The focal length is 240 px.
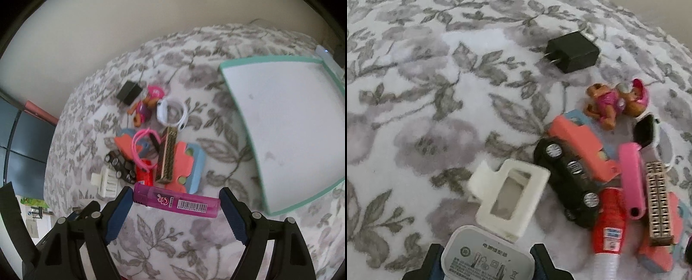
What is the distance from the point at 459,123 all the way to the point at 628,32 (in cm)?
34.8

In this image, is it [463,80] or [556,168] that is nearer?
[556,168]

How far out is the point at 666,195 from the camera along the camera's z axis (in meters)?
0.178

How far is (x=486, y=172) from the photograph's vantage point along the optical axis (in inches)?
6.37

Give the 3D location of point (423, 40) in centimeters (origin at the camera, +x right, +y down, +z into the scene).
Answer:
(-10.7, -12.3, 25.4)

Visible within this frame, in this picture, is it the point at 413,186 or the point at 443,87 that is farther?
the point at 443,87

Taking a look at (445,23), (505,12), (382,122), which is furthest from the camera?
(505,12)

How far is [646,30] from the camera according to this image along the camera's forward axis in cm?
40.0

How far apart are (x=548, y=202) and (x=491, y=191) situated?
0.168 feet

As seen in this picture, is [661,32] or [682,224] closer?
[682,224]

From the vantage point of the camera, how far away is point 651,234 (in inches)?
6.27

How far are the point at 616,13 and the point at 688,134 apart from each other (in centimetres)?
27.5

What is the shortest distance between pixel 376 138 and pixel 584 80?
0.226 meters

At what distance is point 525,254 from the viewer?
99 millimetres

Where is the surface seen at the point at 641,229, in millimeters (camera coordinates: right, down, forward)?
(113, 73, 188)

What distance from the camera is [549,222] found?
17.8cm

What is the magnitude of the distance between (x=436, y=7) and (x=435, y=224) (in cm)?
32.4

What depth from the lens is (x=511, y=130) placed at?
216 mm

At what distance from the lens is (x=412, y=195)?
17.0 cm

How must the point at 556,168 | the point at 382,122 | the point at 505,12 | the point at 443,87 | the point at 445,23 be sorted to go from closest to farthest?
the point at 556,168, the point at 382,122, the point at 443,87, the point at 445,23, the point at 505,12

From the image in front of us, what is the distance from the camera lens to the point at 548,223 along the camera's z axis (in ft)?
0.581

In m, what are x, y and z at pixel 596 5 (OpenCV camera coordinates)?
(0.156, -0.269, 0.409)

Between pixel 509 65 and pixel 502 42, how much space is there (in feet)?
0.130
